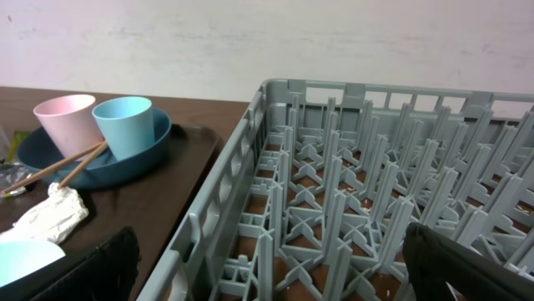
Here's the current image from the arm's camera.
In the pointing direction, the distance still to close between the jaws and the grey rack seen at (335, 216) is 117 mm.
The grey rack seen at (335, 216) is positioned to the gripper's right.
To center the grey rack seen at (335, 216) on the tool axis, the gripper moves 60 mm right and 79 mm down.
